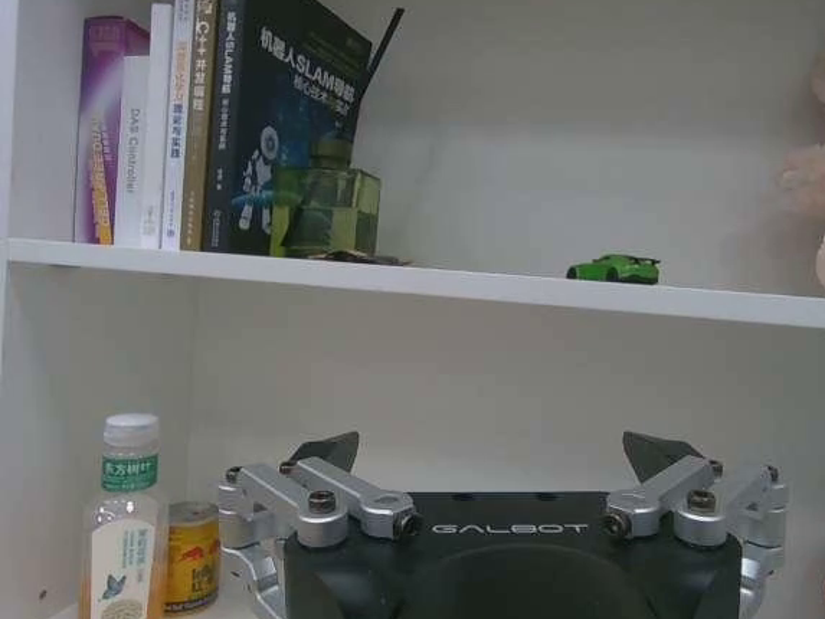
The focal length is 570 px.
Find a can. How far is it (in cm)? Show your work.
Pixel: (192, 553)
Opposite edges: (190, 610), (196, 503)
Span in pixels = sqrt((196 - 190)^2 + (610 - 503)^2) = 107 px
Real span ≈ 9.7 cm
Depth = focal length * real span / span in pixels = 570 * 9.7 / 107 = 51.7 cm
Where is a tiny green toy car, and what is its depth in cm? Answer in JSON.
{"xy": [615, 268], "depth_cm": 41.6}
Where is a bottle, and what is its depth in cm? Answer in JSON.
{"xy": [123, 537], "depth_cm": 44.7}
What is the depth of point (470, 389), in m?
0.620
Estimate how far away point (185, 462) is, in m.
0.686
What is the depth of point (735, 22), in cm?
56.0
